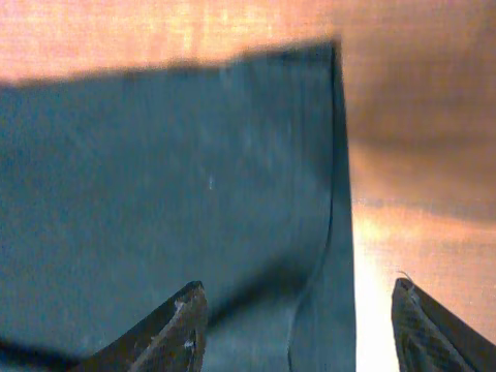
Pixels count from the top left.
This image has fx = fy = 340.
Can you confirm whether the gripper is to the right of the black cloth at (x=158, y=177)? Reply YES or NO. -> YES
If the gripper moves 6.4 cm straight forward, do its fingertips undershoot the position level with the black cloth at (x=158, y=177)? Reply YES or NO. -> YES
